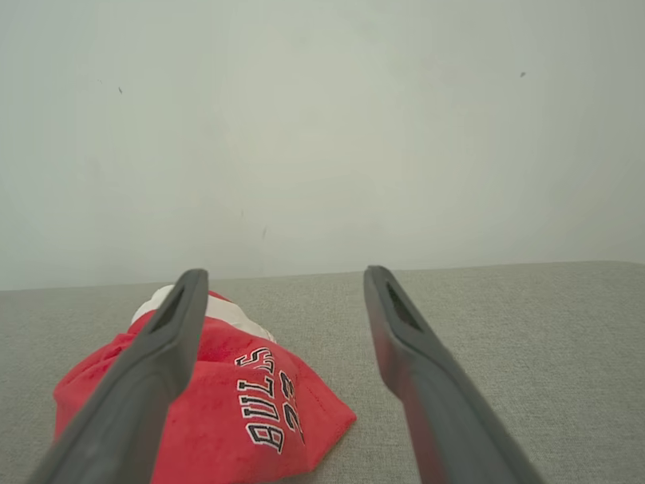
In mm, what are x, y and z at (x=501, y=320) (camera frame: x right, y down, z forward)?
(157, 70, 346)

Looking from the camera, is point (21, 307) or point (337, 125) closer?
point (21, 307)

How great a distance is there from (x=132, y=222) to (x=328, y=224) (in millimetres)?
337

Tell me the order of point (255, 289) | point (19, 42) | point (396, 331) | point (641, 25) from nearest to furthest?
1. point (396, 331)
2. point (255, 289)
3. point (641, 25)
4. point (19, 42)

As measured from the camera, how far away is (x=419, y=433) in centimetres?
7.2

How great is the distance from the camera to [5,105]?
605 mm

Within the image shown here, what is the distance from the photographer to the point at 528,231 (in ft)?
1.994

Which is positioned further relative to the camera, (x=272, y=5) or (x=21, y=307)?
(x=272, y=5)

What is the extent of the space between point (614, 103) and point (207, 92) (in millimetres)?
561

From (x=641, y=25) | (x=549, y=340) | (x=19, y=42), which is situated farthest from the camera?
(x=19, y=42)

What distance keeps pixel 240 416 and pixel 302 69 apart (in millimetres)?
500

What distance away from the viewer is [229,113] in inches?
23.00

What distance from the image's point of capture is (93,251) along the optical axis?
0.678m

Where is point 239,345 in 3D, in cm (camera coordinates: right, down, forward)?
(-4.8, 6.1, 22.2)

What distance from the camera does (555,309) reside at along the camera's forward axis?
36.0cm

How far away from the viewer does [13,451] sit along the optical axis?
9.48 inches

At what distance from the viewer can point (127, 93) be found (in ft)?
1.921

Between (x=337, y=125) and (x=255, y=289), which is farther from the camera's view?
(x=337, y=125)

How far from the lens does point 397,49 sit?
544 millimetres

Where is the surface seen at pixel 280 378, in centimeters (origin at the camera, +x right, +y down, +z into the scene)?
(-2.4, 7.8, 21.7)

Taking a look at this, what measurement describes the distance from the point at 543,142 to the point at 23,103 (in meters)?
0.791

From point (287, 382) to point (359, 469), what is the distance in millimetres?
65

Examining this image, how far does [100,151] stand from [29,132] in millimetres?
127
